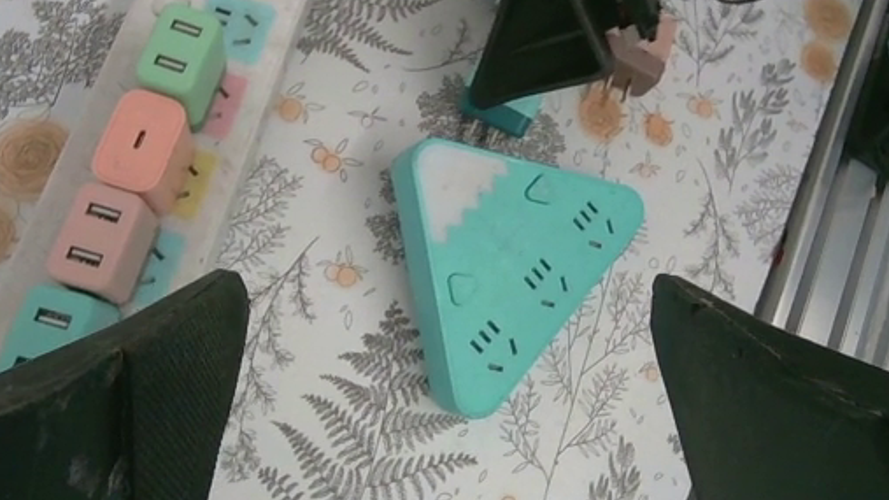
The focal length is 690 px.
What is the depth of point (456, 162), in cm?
33.4
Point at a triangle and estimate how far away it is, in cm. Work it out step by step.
Pixel: (511, 237)
Edge pixels: (462, 413), (525, 161)
Size in pixels = √((525 − 462)² + (413 − 161)²) = 260 px
Real size ≈ 12.6 cm
Distance from the camera = focal length × real size ÷ size in pixels = 690 × 12.6 ÷ 260 = 33.4 cm
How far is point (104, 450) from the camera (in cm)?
8.9
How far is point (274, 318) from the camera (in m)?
0.341
